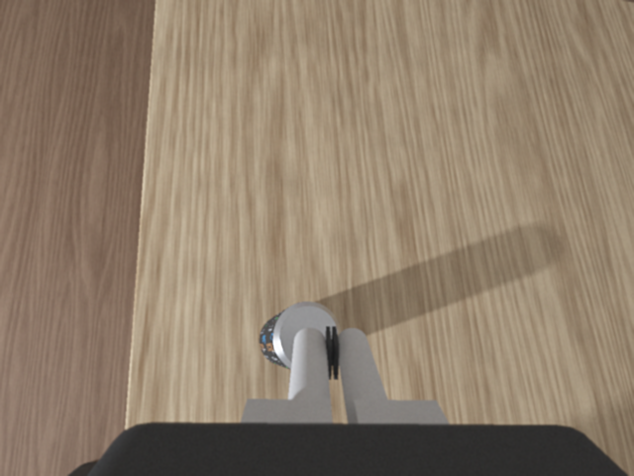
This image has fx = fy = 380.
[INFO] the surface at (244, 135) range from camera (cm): 46.4
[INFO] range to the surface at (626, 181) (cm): 59.2
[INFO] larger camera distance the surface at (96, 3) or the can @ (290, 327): surface at (96, 3)
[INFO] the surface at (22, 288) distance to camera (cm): 89.6
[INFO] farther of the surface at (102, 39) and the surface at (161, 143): surface at (102, 39)
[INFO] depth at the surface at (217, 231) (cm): 42.5
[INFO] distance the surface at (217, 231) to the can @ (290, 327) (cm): 18.5
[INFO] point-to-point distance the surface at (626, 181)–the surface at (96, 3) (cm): 141.4
